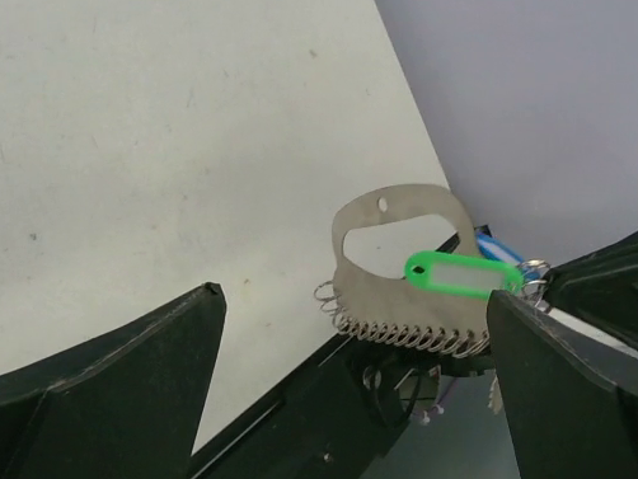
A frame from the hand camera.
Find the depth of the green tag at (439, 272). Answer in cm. 20.6 cm
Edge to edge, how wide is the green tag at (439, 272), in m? 0.016 m
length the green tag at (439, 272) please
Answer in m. 0.047 m
